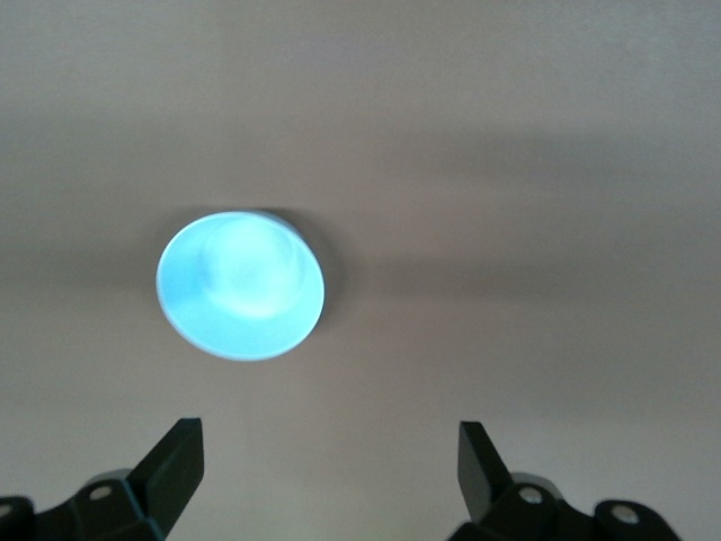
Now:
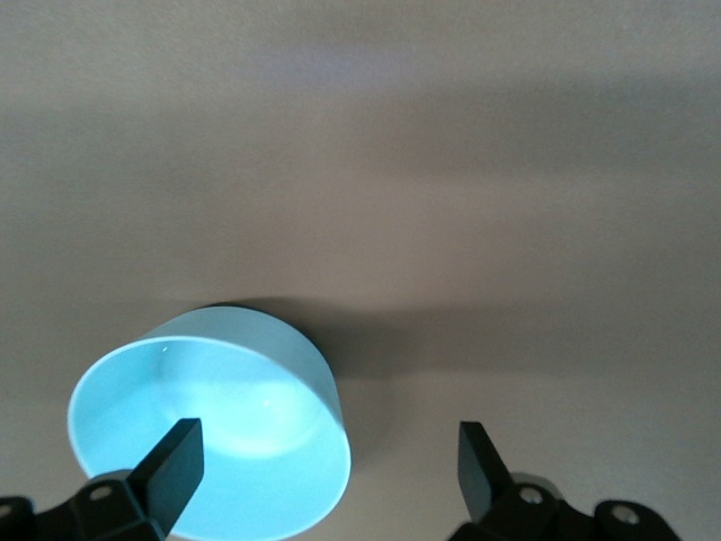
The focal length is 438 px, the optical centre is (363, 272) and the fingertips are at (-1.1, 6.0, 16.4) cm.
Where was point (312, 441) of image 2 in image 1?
[298, 302]
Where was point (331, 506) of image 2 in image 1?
[307, 333]
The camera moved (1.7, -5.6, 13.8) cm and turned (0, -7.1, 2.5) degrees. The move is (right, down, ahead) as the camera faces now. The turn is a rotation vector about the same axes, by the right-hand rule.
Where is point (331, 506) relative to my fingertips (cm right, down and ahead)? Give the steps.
Match in image 1: (307, 333)
Lens distortion: small
Corrected for the turn = (307, 333) rotated by (0, 7.1, -2.5) degrees = (364, 334)
Disparity in y = 334 − 506 = -172 px
Pixels from centre = 334 − 272 = 62 px
Depth = (focal length × move down − pixels from centre × move ahead) ÷ disparity = (438 × (-5.6) − 62 × 13.8) ÷ (-172) = (-2452.8 − 855.6) ÷ (-172) = -3308.4 ÷ (-172) = 19.2 cm
Right of the camera = (x − centre x) × depth ÷ focal length = (331 − 363) × 19.2 ÷ 438 = -1.4 cm
Down from the camera = (y − centre y) × depth ÷ focal length = (506 − 272) × 19.2 ÷ 438 = 10.3 cm
Offset = (right, down, depth) − fingertips = (-1.4, 10.3, 19.2) − (-1.1, 6.0, 16.4) = (-0.3, 4.3, 2.8) cm
If I closed now, would that point be between the fingertips? no
